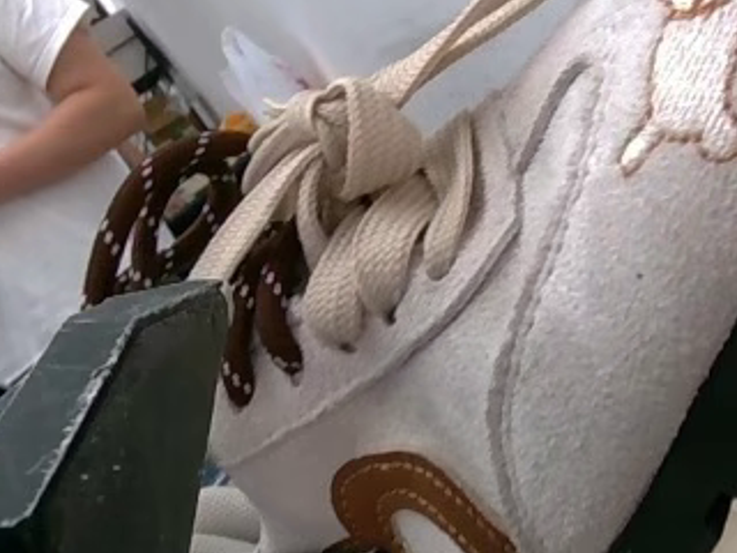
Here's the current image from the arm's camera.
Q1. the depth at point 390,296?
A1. 0.114m.

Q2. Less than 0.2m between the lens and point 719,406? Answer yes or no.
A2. Yes.

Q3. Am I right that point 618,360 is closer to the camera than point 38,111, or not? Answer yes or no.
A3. Yes.

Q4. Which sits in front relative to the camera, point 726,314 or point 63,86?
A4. Point 726,314.

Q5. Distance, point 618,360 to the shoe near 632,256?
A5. 0.010m.

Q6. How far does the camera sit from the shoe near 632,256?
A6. 0.089m.

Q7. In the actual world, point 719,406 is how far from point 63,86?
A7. 1.138m.

